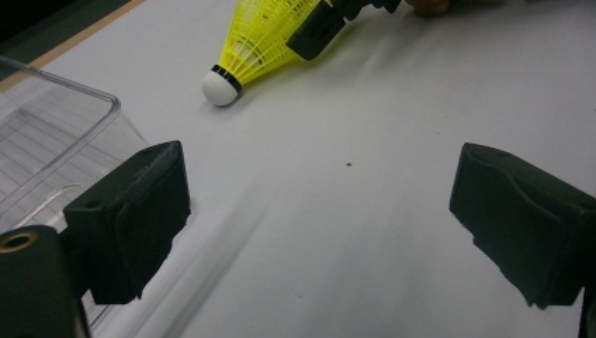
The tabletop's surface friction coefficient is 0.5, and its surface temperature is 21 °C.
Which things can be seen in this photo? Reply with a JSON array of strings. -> ["yellow shuttlecock", "clear plastic container", "white tabletop", "dark gripper jaws"]
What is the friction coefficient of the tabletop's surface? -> 0.5
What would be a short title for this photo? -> Yellow shuttlecock on a white table
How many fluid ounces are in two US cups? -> 16 fluid ounces
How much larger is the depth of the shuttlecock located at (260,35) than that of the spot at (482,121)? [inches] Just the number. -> 1.8
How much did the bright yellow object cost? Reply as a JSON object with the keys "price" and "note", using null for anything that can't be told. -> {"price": null, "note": "The price can't be told from the photo."}
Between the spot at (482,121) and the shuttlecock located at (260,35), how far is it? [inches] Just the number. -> 6.4
